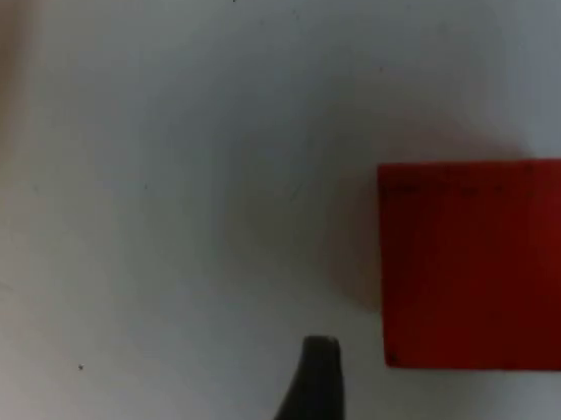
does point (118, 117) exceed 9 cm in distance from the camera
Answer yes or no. yes
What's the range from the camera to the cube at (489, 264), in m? I'd estimate 0.14 m.
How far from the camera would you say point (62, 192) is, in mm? Approximately 214 mm.
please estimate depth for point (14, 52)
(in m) The camera is 0.21 m from point (14, 52).
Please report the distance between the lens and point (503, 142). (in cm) Its depth is about 19 cm.
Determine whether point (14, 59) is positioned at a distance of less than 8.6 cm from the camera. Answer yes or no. no
